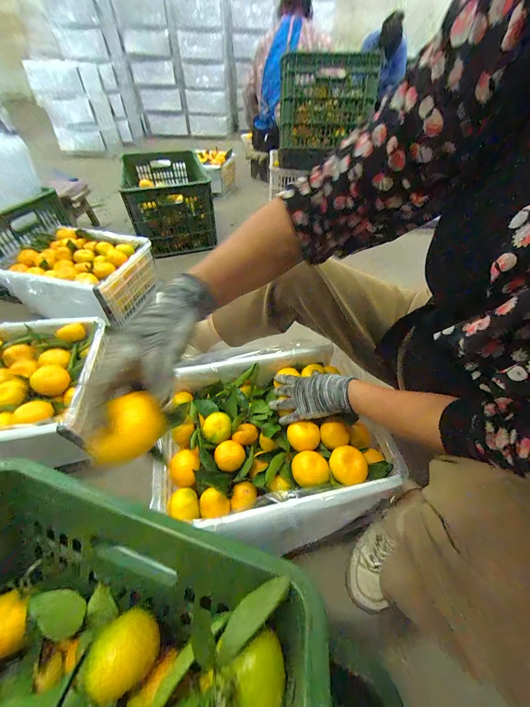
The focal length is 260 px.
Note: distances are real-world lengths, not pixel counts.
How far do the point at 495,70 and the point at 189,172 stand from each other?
1.48 meters

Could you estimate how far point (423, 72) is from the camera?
18.8cm

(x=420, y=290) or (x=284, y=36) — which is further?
(x=284, y=36)

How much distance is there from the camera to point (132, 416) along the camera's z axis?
0.23 m

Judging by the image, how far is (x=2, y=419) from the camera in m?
0.48

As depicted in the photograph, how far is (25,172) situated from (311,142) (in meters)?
0.98

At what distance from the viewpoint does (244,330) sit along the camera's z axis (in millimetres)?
684

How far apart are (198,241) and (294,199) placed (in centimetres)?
97.5

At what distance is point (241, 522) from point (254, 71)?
6.801 ft

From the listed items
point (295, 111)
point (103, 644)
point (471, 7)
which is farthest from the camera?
point (295, 111)

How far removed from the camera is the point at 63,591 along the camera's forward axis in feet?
0.93

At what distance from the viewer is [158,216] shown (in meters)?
1.01

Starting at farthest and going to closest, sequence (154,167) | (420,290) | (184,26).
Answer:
(184,26), (154,167), (420,290)

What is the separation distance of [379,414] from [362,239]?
0.25 metres

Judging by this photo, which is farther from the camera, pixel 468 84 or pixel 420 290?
pixel 420 290

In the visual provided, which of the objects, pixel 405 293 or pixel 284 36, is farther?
pixel 284 36

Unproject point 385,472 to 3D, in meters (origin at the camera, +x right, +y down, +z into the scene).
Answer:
(0.205, 0.202, 0.440)

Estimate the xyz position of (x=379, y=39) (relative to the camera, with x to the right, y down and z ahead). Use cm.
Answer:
(78.3, -215.5, 177.0)

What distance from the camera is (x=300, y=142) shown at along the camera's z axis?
966 mm

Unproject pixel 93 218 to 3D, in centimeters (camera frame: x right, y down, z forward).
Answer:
(-81.4, -64.0, 122.7)

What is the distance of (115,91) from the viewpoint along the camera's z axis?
193.1cm

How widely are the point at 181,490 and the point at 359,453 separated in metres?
0.31

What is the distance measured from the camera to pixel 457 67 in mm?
169
